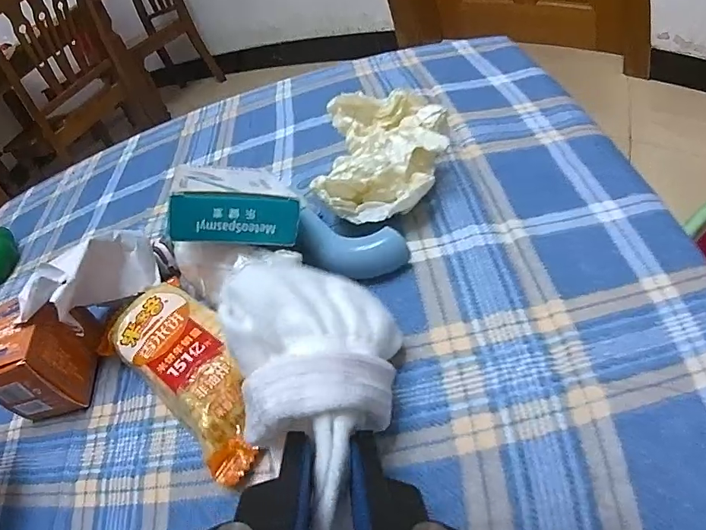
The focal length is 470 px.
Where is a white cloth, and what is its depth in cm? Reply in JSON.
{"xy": [309, 338], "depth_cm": 13.2}
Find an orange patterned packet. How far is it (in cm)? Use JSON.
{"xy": [166, 331], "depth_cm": 17.8}
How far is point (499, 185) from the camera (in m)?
0.20
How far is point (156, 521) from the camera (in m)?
0.15
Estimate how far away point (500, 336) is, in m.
0.15
